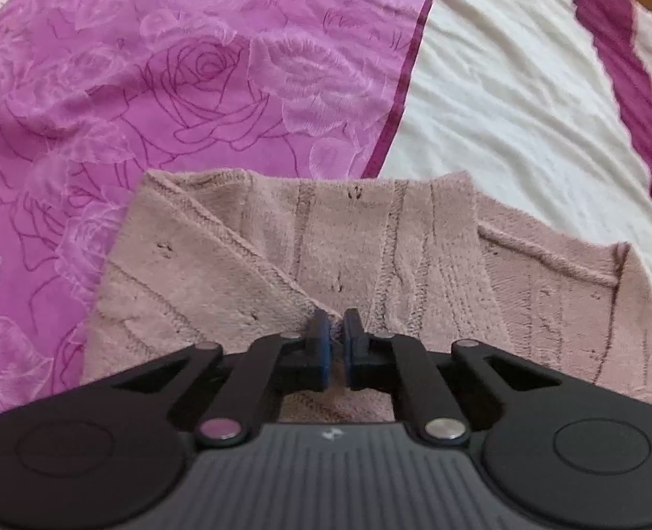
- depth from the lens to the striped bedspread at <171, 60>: 8.1 inches
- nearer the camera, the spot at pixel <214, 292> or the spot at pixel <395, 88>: The spot at pixel <214, 292>
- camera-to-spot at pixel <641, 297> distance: 8.4 inches
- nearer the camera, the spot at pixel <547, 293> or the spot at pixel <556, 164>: The spot at pixel <547, 293>
